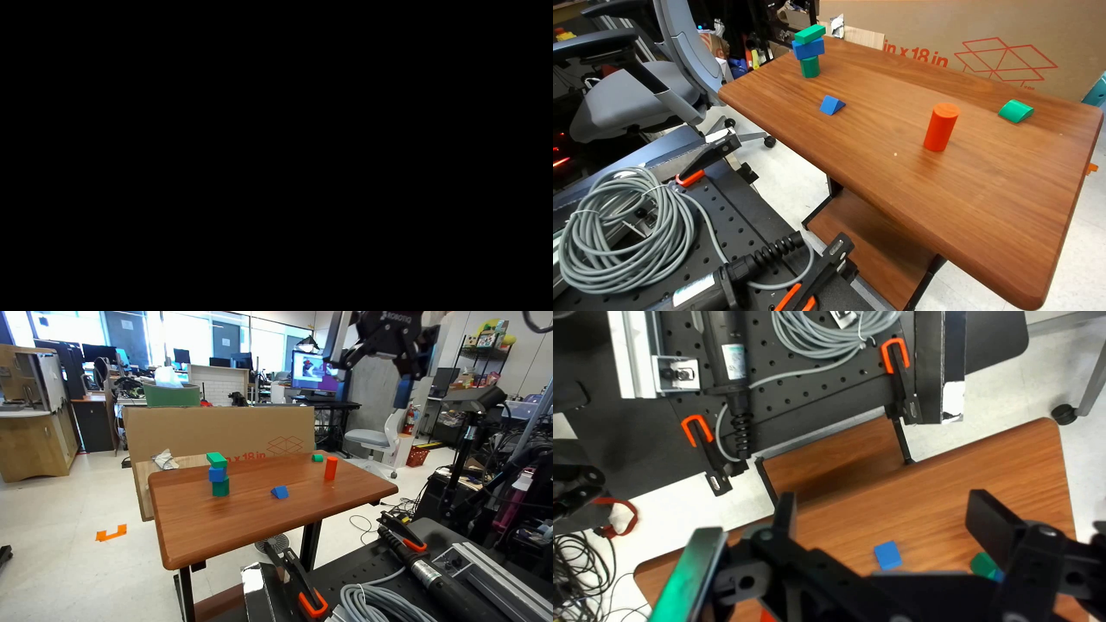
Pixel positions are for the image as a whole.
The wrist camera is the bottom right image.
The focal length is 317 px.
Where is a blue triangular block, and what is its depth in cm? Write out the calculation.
Position in the image: (888, 556)
Edges: (876, 560), (899, 552)
Size in pixels = √((899 − 876)² + (560 − 552)²) = 24 px
Real size ≈ 3.3 cm
Depth = focal length × real size ÷ size in pixels = 317 × 3.3 ÷ 24 = 43.6 cm
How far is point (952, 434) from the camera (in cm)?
122.1
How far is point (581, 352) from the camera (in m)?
0.40
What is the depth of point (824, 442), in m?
1.12
